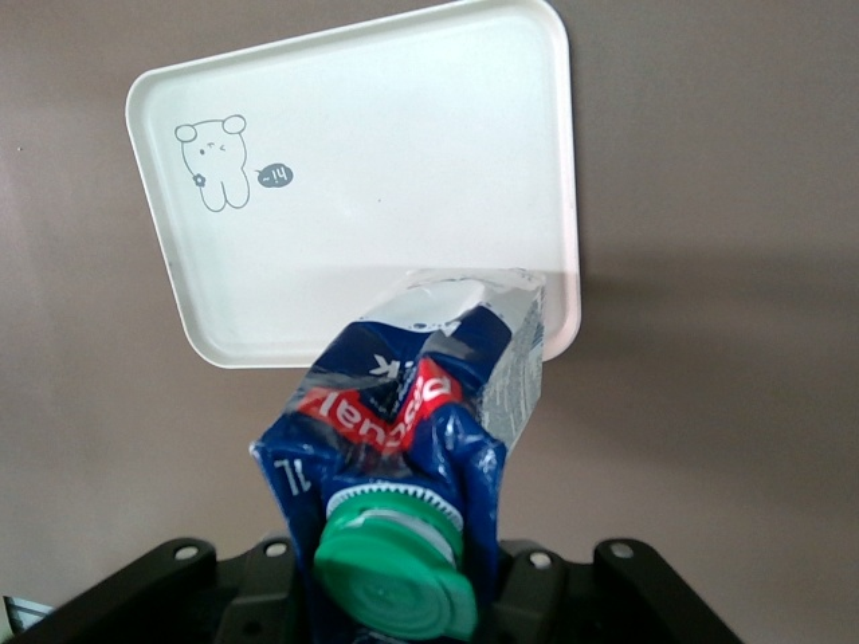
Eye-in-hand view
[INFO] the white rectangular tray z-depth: 14.4 inches
